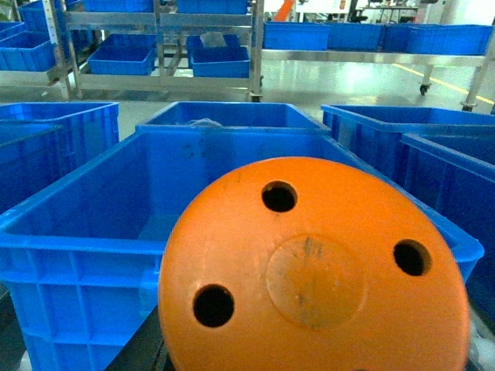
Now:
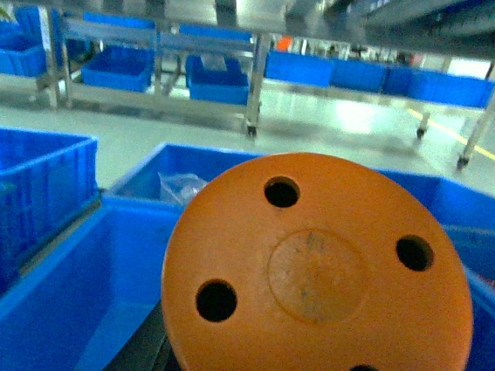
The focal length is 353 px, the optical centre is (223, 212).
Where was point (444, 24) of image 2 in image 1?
out of view
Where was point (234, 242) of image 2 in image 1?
moved
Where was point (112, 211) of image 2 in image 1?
[146, 133]
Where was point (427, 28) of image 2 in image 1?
out of view
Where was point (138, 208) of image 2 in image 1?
[166, 130]
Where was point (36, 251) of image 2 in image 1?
hidden
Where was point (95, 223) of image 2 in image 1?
[135, 138]
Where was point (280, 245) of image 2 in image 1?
moved
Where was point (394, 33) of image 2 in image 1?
out of view
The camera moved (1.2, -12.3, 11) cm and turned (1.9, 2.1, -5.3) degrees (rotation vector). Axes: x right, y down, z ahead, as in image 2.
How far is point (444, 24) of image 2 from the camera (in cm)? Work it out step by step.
Same point in image 1: out of view, so can't triangulate
Estimated depth ≈ 70.1 cm
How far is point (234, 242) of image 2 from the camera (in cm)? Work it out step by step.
Same point in image 1: it moved, so can't triangulate
Estimated depth ≈ 7.4 cm
